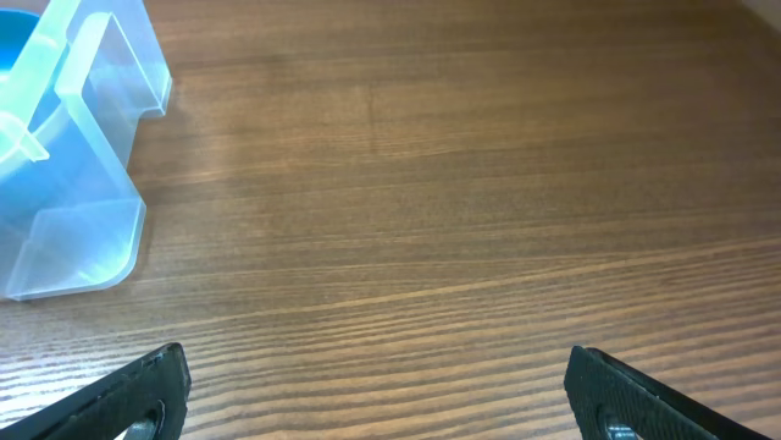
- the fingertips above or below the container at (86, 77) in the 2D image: below
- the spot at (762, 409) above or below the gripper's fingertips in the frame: below
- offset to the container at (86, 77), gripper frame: left 18.0 centimeters, up 5.1 centimeters and forward 17.3 centimeters
